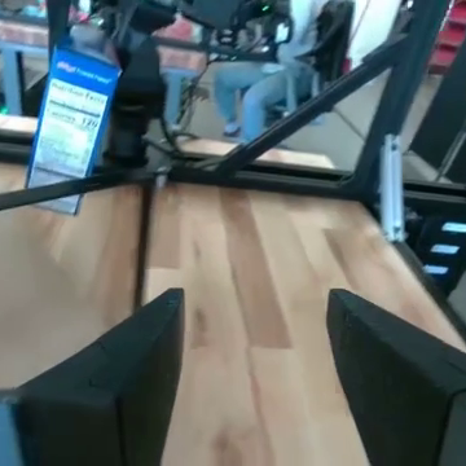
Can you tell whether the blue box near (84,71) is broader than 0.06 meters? No
